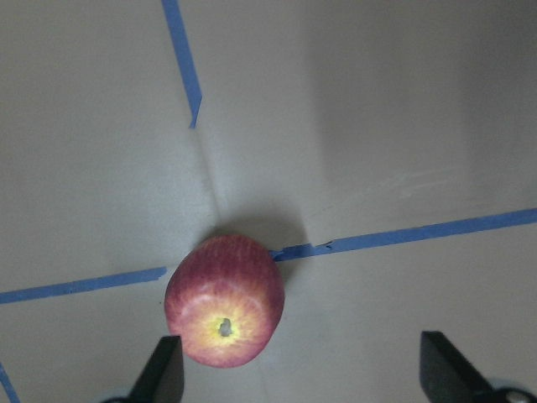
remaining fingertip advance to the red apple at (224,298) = 7 centimeters
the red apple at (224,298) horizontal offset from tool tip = Left by 4 centimeters
